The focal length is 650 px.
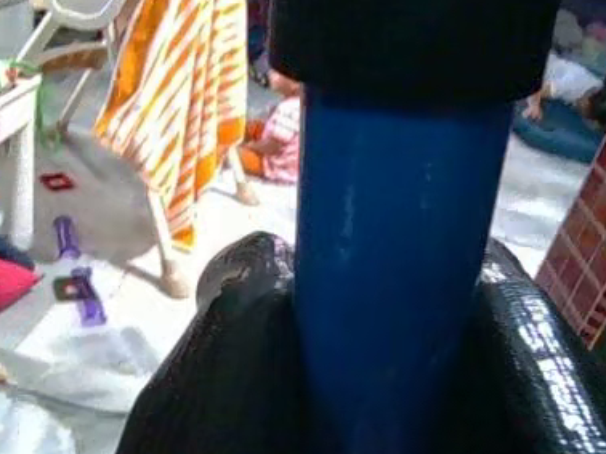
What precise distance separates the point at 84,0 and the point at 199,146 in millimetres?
384

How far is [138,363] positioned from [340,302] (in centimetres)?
122.6

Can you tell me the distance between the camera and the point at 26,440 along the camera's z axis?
102.6 cm

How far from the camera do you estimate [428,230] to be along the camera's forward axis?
6.0 centimetres

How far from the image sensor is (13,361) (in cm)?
115.1

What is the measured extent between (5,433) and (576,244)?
89.6 centimetres

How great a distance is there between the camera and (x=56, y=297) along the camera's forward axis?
1325mm

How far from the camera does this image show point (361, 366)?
0.218 ft

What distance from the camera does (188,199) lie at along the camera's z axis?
4.970ft

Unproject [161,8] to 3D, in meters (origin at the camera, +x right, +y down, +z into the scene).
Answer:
(-0.281, -0.434, 1.285)

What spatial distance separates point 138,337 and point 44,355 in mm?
179

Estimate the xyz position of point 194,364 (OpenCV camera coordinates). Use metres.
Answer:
(-0.010, 0.013, 0.062)

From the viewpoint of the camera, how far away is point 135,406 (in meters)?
0.063

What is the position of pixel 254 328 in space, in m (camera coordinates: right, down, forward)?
(-0.005, 0.010, 0.066)

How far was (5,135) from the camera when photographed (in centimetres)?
120.7

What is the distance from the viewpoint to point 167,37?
1.311m

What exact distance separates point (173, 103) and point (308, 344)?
136.4 centimetres

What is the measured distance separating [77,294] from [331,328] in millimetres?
1363

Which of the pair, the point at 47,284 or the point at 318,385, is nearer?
the point at 318,385

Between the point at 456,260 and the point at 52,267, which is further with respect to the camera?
the point at 52,267

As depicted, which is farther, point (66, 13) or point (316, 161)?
point (66, 13)
